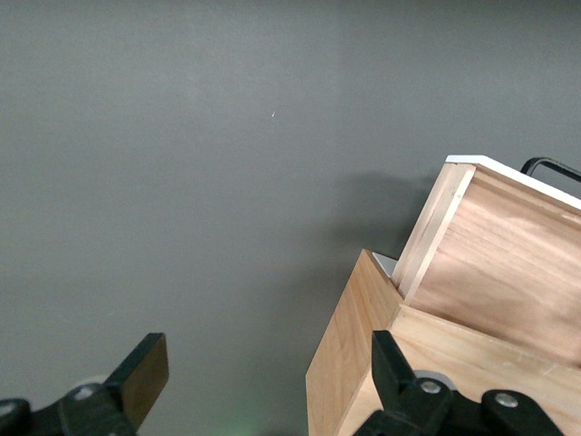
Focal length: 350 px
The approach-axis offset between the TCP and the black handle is two hundred fifty-one millimetres.
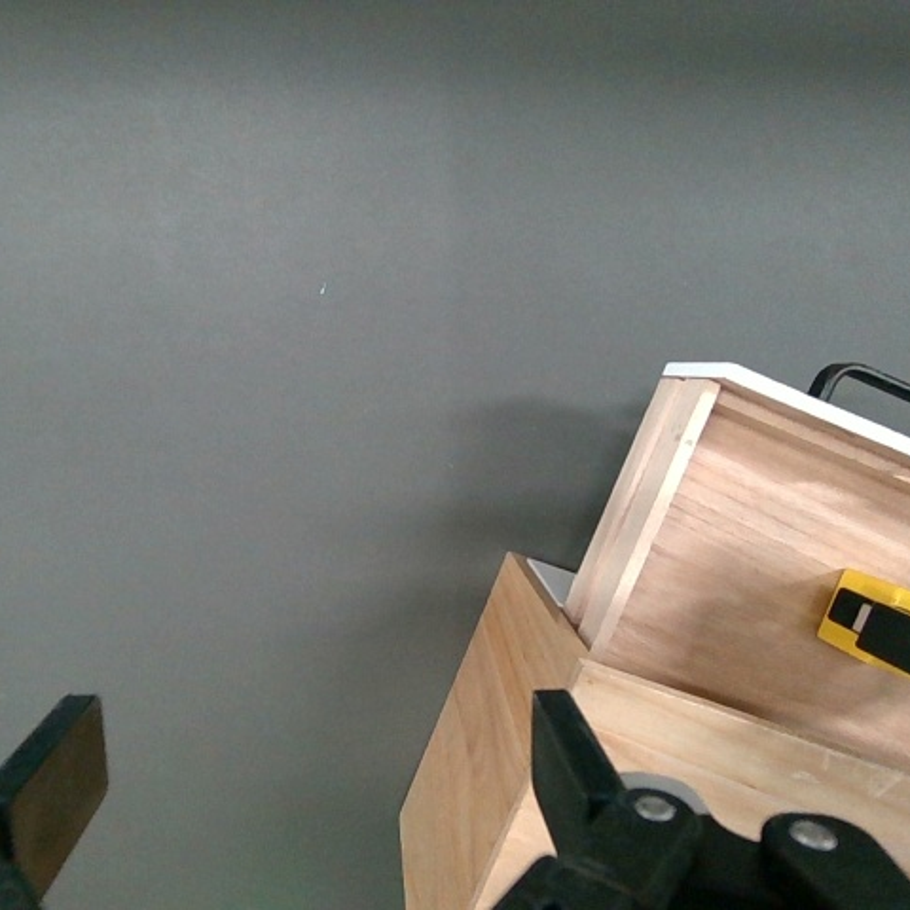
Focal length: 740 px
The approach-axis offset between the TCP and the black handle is two hundred seventy-two millimetres.
